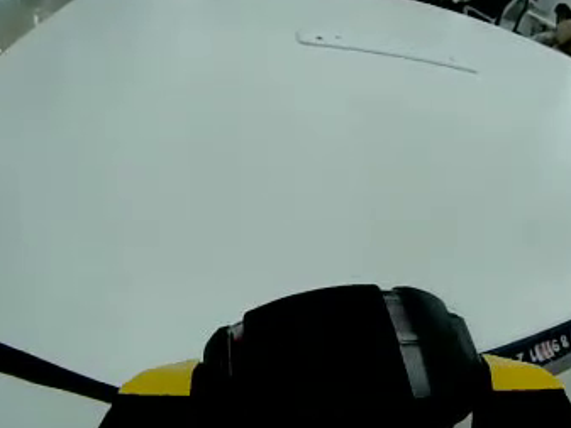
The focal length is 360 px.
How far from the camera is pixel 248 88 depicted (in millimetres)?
330

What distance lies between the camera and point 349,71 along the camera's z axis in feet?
1.29

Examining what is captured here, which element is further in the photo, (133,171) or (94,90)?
(94,90)

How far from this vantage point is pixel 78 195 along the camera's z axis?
20.9 cm

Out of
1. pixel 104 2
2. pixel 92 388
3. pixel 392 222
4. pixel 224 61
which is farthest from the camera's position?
pixel 104 2

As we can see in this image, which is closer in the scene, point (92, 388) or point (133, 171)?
point (92, 388)

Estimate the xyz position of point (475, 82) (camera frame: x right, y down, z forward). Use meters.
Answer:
(0.279, -0.199, 0.458)

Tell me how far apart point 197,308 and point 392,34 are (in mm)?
576

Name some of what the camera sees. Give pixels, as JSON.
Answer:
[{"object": "black strap", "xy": [4, 361]}]

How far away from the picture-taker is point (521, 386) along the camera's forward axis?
7.5 centimetres

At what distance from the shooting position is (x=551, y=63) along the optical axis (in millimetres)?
760

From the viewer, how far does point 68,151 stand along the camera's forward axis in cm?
23.7

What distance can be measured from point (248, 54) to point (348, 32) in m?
0.21

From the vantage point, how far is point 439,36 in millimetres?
622

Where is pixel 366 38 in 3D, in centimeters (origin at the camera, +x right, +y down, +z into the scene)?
(12.1, -28.0, 51.2)

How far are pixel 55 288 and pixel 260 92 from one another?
24.7cm

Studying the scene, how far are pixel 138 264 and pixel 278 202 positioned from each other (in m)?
0.10

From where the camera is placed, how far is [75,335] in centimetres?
14.8
